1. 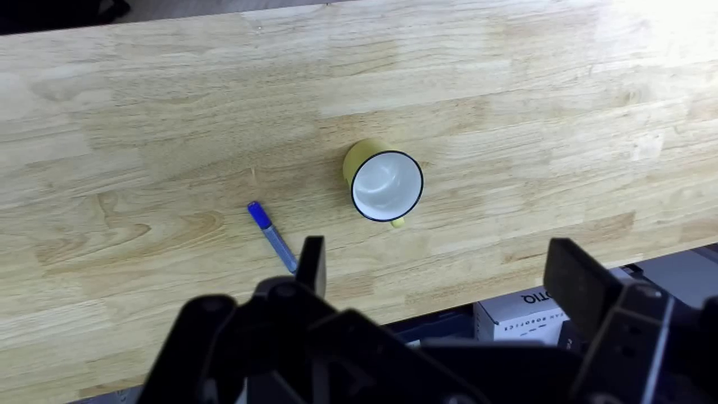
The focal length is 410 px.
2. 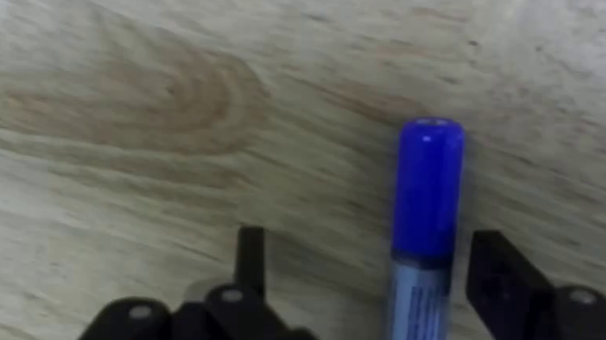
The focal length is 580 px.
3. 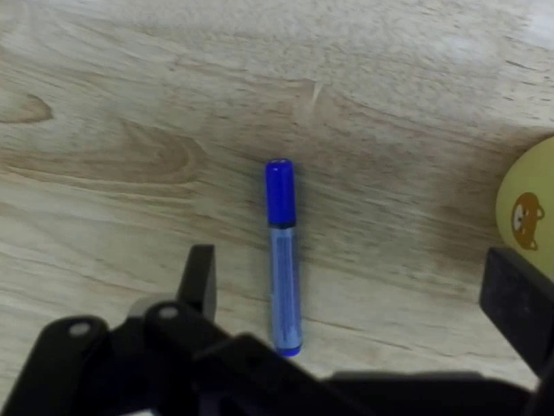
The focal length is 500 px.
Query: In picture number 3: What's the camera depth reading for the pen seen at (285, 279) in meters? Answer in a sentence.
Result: The pen seen at (285, 279) lies at roughly 0.307 metres from the camera.
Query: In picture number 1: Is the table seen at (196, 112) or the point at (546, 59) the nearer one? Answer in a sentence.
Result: Of the table seen at (196, 112) and the point at (546, 59), the shallower in depth is the table seen at (196, 112).
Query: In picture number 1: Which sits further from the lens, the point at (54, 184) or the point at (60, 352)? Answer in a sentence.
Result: Seen from the camera, of the point at (60, 352) and the point at (54, 184) the further one is the point at (60, 352).
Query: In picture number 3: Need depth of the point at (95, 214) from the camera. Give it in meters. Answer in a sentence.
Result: The picture puts the point at (95, 214) at a depth of 0.312 metres.
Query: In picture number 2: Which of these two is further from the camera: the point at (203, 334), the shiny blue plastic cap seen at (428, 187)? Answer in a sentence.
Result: Measured from the camera, the farther of the point at (203, 334) and the shiny blue plastic cap seen at (428, 187) is the shiny blue plastic cap seen at (428, 187).
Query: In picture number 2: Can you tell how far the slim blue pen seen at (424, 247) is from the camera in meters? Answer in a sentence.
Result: Relative to the camera, the slim blue pen seen at (424, 247) sits at a depth of 0.160 metres.
